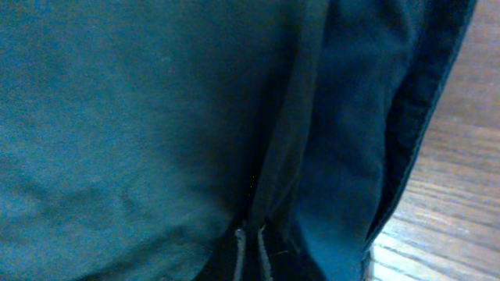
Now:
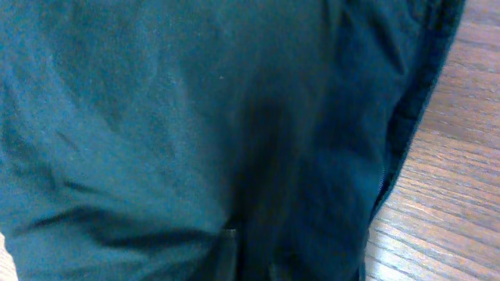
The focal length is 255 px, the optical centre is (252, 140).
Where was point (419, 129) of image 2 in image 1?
[433, 117]
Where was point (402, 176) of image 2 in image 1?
[413, 177]
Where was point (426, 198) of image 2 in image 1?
[445, 205]
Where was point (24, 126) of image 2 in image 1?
out of view
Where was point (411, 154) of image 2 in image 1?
[423, 150]
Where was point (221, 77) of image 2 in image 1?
[169, 68]
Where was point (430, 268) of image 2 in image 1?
out of view
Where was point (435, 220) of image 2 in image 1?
[458, 232]
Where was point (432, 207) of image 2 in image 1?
[454, 216]
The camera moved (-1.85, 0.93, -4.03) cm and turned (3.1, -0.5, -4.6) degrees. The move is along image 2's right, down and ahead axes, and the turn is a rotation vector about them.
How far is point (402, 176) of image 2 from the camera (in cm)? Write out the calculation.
Match in image 1: (413, 177)
Lens distortion: small
Without the rotation = (413, 177) rotated by (-3.1, 0.5, 4.6) degrees = (414, 205)
Parallax in y = 205 - 176 = 29 px
Pixels from centre = 205 - 140 = 65 px
Depth = (focal length × move down - pixels from centre × move ahead) / parallax = (255 × 0.93 - 65 × (-4.03)) / 29 = (237.15 - (-261.95)) / 29 = 499.1 / 29 = 17.2 cm
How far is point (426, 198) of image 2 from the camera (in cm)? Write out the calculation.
Match in image 1: (445, 205)
Lens distortion: small
Without the rotation = (445, 205) rotated by (-3.1, 0.5, 4.6) degrees = (445, 236)
Parallax in y = 236 - 198 = 38 px
Pixels from centre = 236 - 140 = 96 px
Depth = (focal length × move down - pixels from centre × move ahead) / parallax = (255 × 0.93 - 96 × (-4.03)) / 38 = (237.15 - (-386.88)) / 38 = 624.03 / 38 = 16.4 cm
